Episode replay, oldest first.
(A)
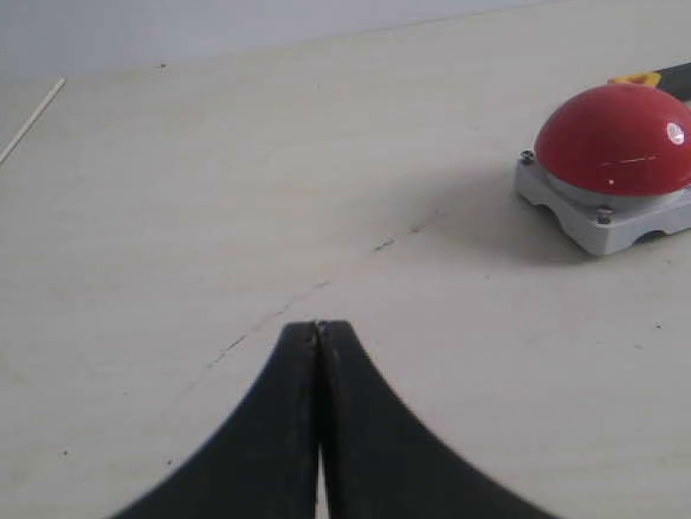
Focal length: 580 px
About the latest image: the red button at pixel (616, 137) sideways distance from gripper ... right 15.6 centimetres
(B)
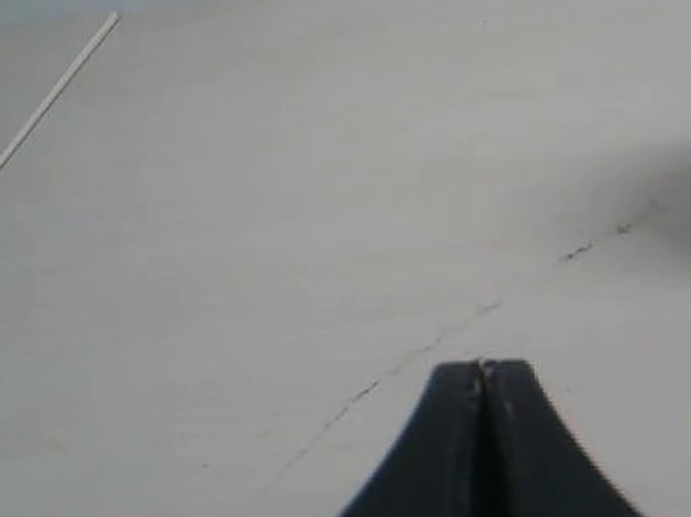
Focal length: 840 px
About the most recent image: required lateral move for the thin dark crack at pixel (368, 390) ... left
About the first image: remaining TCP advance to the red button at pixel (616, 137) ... 19.6 centimetres
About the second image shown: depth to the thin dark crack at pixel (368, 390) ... 33.0 centimetres
